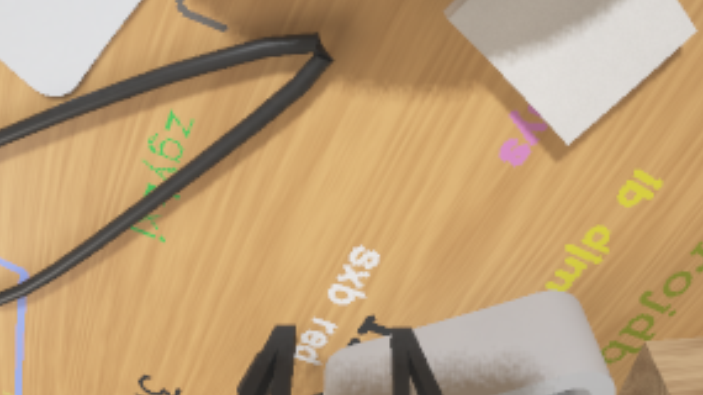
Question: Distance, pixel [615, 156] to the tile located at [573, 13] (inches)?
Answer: Approx. 1.9 inches.

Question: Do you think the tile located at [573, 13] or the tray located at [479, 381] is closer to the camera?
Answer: The tile.

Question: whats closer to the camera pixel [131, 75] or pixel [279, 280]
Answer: Pixel [131, 75].

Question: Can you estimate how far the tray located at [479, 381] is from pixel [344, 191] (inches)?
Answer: Approx. 2.7 inches.

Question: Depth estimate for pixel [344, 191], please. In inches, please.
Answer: Approx. 6.2 inches.

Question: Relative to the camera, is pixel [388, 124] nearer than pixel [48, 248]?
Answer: Yes.

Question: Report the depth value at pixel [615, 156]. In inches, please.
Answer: Approx. 6.0 inches.

